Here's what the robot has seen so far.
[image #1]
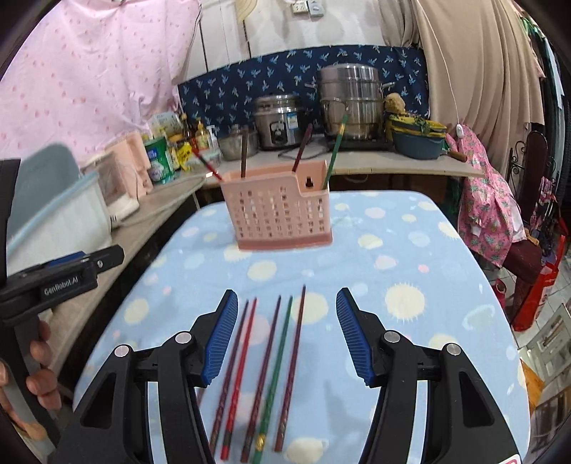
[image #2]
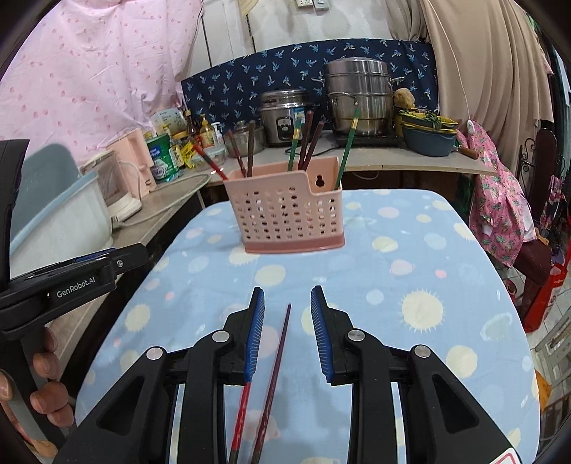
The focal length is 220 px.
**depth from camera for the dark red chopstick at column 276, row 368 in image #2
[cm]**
22.4

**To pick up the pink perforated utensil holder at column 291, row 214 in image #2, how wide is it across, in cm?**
17.9

